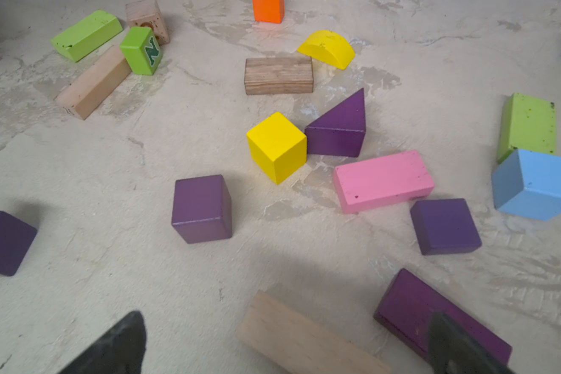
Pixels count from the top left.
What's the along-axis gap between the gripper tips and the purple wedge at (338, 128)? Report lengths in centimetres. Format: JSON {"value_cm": 13}
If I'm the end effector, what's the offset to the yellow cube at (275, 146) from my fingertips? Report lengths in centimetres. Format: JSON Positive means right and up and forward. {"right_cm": -1, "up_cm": 2, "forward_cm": 11}
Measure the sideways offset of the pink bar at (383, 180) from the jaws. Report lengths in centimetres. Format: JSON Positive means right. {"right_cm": 6}
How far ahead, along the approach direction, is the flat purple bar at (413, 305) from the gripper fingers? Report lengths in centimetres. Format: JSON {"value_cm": 4}
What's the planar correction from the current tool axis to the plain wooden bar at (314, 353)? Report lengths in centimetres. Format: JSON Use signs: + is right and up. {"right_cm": 1, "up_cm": -5}
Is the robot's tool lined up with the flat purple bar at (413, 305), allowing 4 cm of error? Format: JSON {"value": false}
